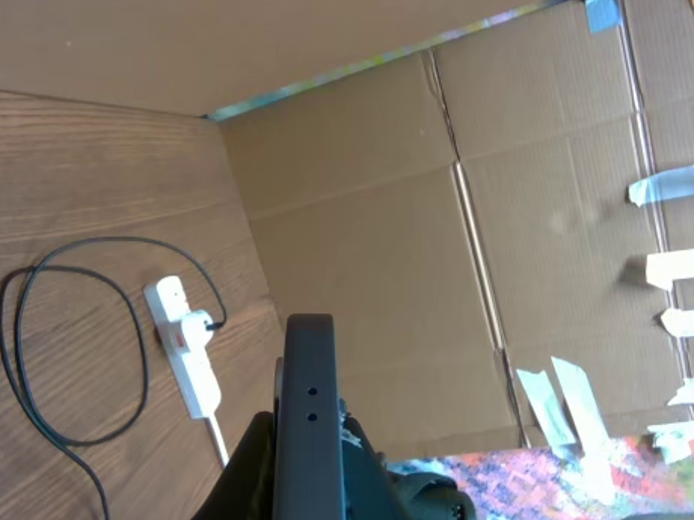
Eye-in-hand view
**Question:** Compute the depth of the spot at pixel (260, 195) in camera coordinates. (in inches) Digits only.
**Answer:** 40.6

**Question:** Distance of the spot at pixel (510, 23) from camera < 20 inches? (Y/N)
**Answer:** N

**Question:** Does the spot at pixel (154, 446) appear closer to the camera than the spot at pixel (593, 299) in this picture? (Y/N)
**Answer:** Y

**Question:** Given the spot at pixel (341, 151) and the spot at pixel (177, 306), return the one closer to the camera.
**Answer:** spot at pixel (177, 306)

